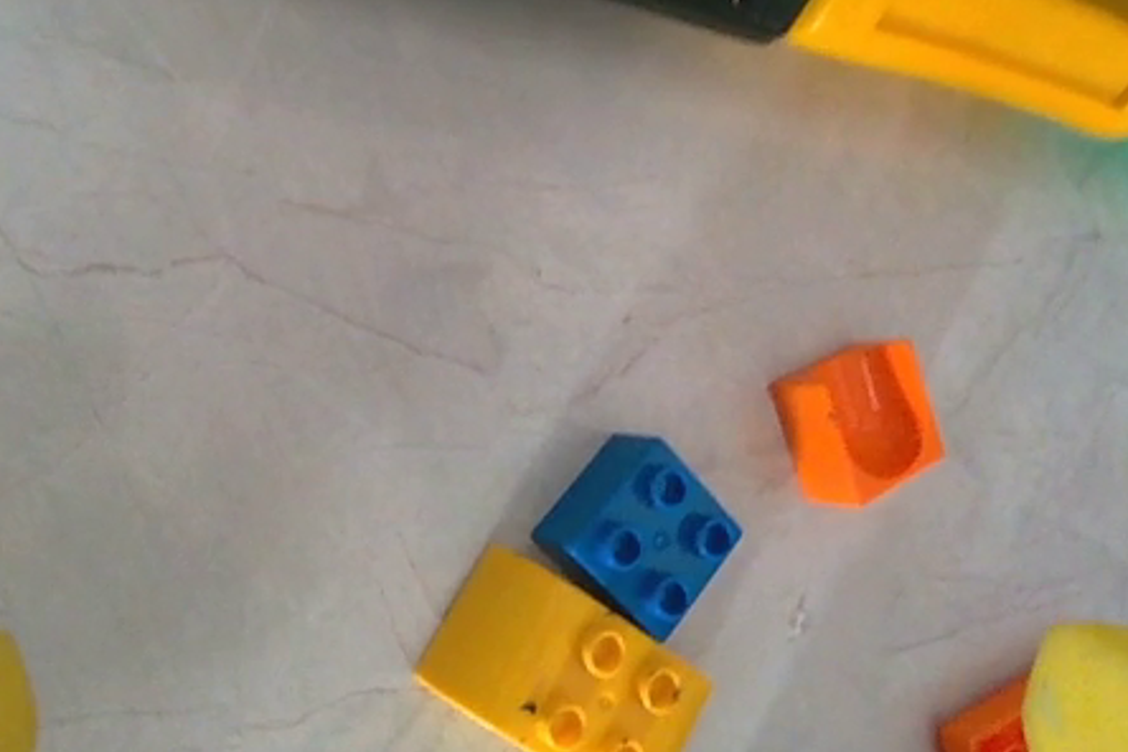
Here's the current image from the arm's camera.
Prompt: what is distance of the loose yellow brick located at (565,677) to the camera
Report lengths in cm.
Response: 19.9 centimetres

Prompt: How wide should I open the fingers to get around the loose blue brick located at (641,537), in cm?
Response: 3.5 centimetres

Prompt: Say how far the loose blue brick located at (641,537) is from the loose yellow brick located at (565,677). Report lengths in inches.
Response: 1.2 inches

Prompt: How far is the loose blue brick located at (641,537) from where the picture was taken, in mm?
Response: 205 millimetres

